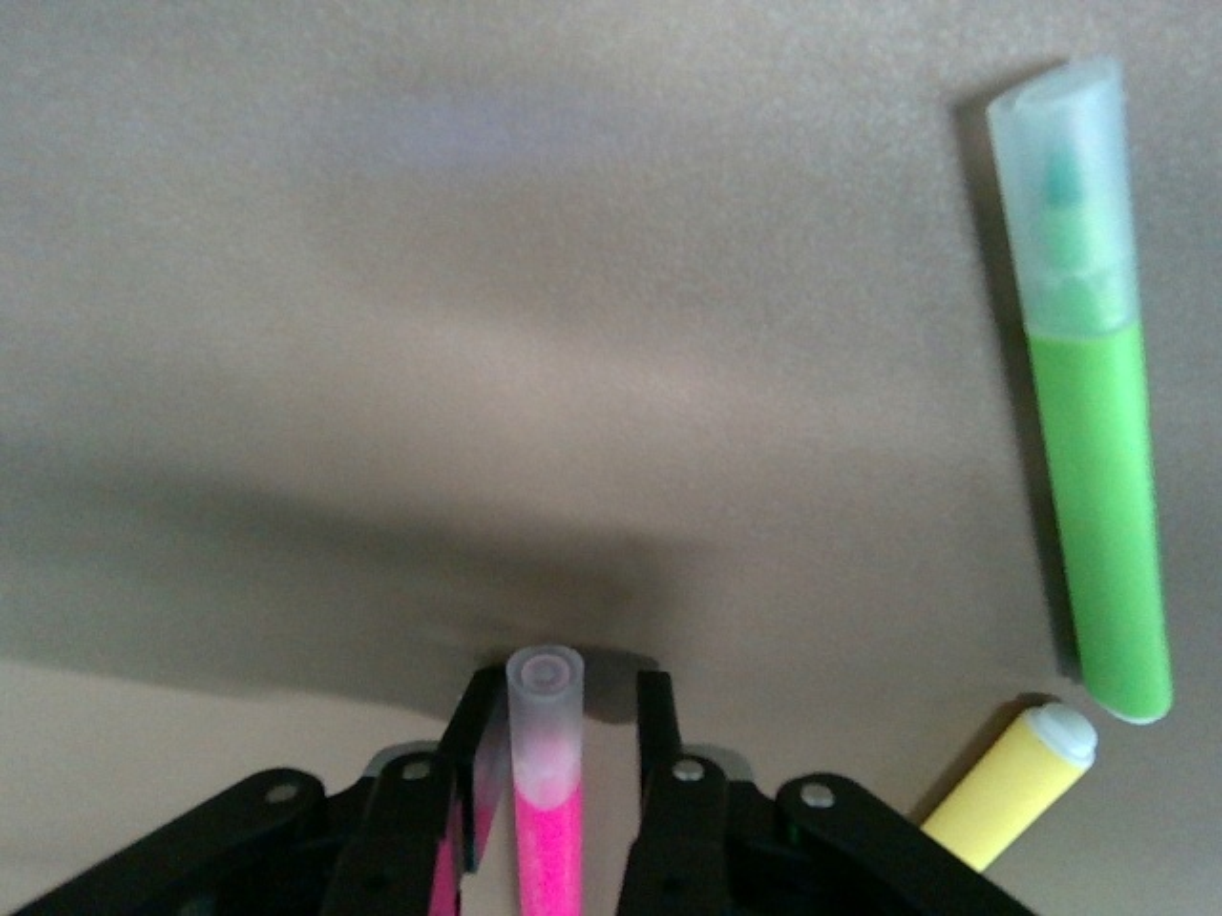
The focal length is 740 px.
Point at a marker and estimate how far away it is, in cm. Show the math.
Position in the image: (548, 802)
Endpoints: (512, 780), (581, 780)
Size in pixels = 581 − 512 = 69 px
Real size ≈ 1.4 cm
Distance from the camera = focal length × real size ÷ size in pixels = 740 × 1.4 ÷ 69 = 15.0 cm
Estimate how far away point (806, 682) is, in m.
0.159
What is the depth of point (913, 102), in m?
0.100
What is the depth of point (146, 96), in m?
0.097
